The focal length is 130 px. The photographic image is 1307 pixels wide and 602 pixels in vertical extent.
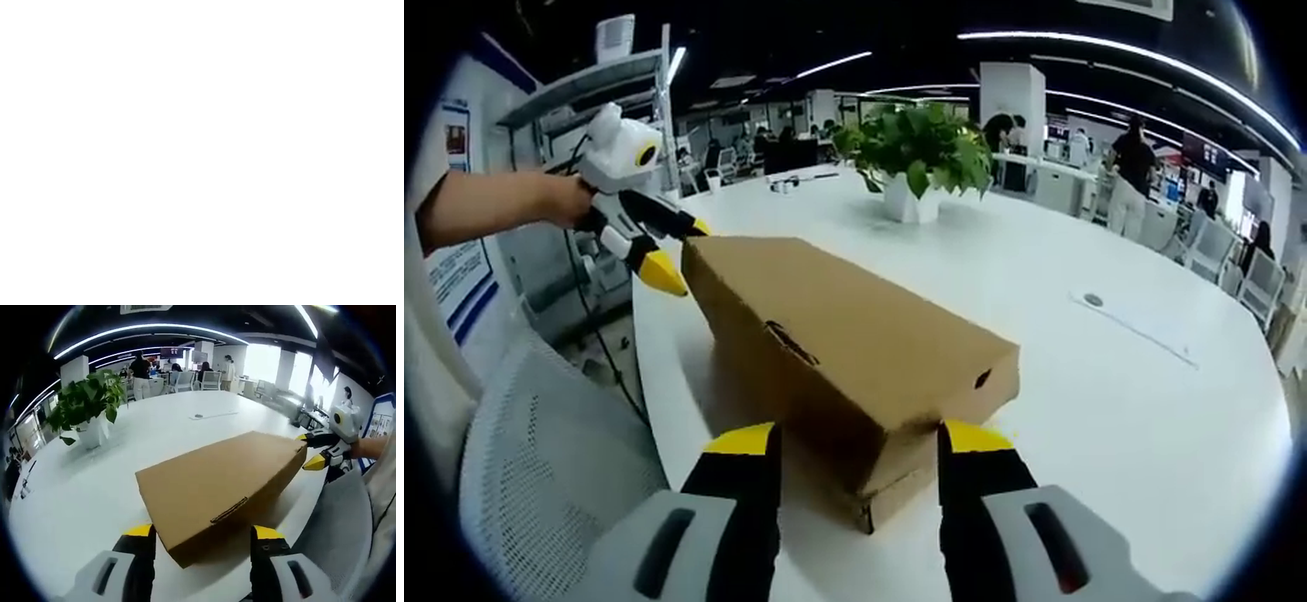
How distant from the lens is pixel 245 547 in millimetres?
199

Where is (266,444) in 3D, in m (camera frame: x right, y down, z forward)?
(0.106, -0.037, 0.202)

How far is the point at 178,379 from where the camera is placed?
7.008 ft

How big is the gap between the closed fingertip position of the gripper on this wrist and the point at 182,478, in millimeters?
51

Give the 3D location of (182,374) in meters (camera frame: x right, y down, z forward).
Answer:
(-0.425, -1.840, 2.117)

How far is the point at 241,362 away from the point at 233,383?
73.89 inches

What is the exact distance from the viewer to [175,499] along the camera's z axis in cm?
12.3

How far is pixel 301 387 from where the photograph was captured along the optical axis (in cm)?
269.9

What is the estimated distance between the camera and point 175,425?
1.698 ft

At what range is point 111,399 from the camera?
341mm

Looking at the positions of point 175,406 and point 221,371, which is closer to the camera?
point 175,406

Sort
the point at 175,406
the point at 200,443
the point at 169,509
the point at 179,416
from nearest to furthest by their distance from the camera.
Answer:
the point at 169,509 < the point at 200,443 < the point at 179,416 < the point at 175,406

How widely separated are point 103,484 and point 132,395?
2.81m

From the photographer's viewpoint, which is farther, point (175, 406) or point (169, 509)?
point (175, 406)

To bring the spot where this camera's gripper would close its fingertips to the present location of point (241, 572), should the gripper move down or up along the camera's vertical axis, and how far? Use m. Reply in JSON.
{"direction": "down", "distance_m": 0.131}

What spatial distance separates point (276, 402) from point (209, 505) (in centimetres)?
317.7

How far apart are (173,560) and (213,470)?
0.558 ft

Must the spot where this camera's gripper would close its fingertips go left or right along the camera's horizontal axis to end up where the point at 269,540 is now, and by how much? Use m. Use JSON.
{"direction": "right", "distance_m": 0.050}

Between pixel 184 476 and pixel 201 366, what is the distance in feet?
12.75

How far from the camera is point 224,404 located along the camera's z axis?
789 millimetres

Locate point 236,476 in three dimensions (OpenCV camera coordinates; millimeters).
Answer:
(35, 11, 138)

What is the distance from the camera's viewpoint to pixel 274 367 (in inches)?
121.28

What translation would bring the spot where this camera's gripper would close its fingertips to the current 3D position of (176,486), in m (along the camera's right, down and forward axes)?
(-0.027, -0.028, 0.015)

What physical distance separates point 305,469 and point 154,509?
24.8cm

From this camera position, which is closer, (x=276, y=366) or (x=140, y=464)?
(x=140, y=464)

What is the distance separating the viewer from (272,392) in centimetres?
328.5

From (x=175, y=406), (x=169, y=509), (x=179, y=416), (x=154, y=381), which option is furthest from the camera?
(x=154, y=381)
